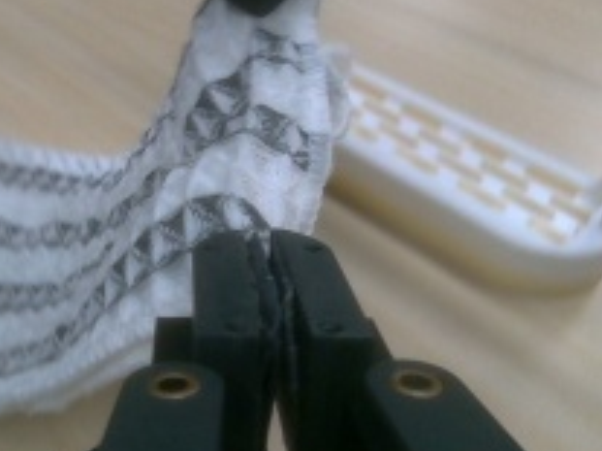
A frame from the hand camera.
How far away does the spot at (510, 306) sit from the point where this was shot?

9.7 inches

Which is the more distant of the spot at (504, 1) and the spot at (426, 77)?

The spot at (504, 1)

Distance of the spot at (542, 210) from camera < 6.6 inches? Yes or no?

No

